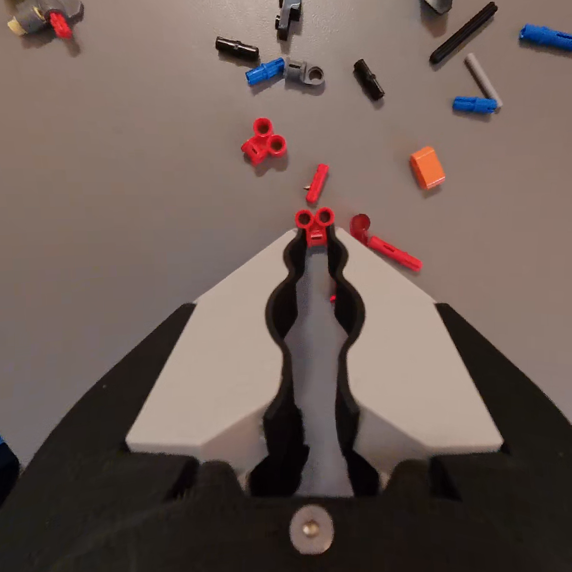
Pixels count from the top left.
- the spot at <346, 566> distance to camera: 4.8 cm
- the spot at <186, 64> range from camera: 14.8 cm
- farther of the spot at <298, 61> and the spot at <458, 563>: The spot at <298, 61>
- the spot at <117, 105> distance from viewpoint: 15.1 cm
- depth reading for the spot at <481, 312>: 15.6 cm
